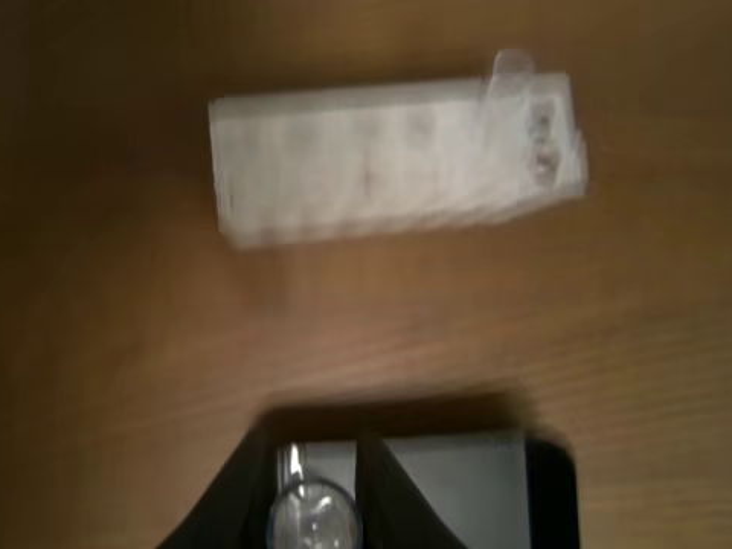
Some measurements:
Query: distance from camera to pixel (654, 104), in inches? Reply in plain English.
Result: Pixel (654, 104) appears at a camera distance of 14.6 inches.
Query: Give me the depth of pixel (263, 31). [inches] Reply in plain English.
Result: Pixel (263, 31) appears at a camera distance of 12.7 inches.
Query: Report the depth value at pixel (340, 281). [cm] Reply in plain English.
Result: In this image, the depth of pixel (340, 281) is roughly 32.5 centimetres.
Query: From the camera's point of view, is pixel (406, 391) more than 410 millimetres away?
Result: no
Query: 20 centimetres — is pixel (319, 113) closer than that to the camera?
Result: no
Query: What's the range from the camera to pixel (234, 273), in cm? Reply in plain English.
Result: In camera coordinates, pixel (234, 273) has a depth of 31.3 centimetres.
